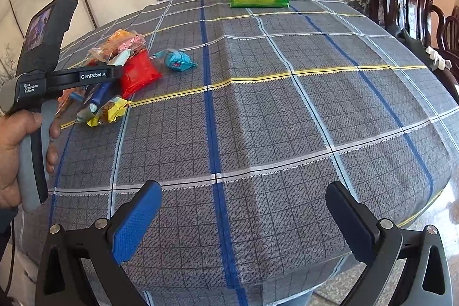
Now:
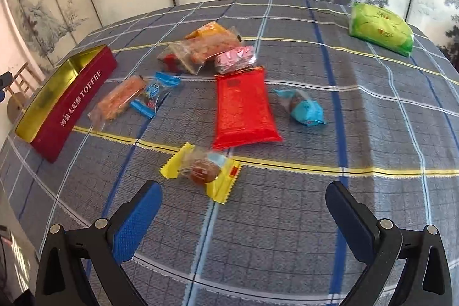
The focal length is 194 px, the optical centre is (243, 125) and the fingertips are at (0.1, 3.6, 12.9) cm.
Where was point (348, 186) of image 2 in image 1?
[212, 95]
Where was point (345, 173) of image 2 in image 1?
[209, 88]
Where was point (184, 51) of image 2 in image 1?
[98, 51]
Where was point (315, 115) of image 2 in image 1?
[179, 59]
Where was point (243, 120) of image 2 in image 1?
[135, 79]
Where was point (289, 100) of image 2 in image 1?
[164, 57]
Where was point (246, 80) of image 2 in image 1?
[138, 56]
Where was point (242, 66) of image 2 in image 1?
[134, 47]
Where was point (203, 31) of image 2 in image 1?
[113, 37]
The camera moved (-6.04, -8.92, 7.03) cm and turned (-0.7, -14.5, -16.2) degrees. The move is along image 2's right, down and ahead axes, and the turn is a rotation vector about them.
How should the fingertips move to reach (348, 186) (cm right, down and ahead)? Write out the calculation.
In image 1: (212, 95)
Lens distortion: too large to triangulate
Depth by eye ≈ 14.3 cm
Right of the camera ≈ 9.0 cm
Down from the camera ≈ 5.2 cm
From the fingertips = (right, down, depth) - fingertips = (9.0, 5.2, 14.3) - (0.1, 3.6, 12.9) = (8.9, 1.6, 1.4) cm
Between the fingers? no
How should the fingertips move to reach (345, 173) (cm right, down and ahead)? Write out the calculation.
In image 1: (209, 88)
Lens distortion: too large to triangulate
Depth by eye ≈ 15.1 cm
Right of the camera ≈ 9.0 cm
Down from the camera ≈ 4.3 cm
From the fingertips = (right, down, depth) - fingertips = (9.0, 4.3, 15.1) - (0.1, 3.6, 12.9) = (8.9, 0.7, 2.2) cm
Between the fingers? no
